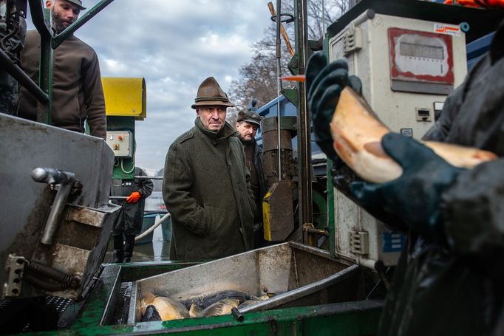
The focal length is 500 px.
Operator: How far does the metal pipe at (301, 291) lie from the point of view of this shot? (Unit: metres) Digits only.
Robot: 1.63
Operator: How far does the spot at pixel (365, 277) lie from the point of view of this shot? (Unit: metres) Digits only.
Robot: 1.81
Operator: How far does the control box at (397, 100) lie from the point of view of this shot? (Unit: metres) Digits only.
Robot: 1.60
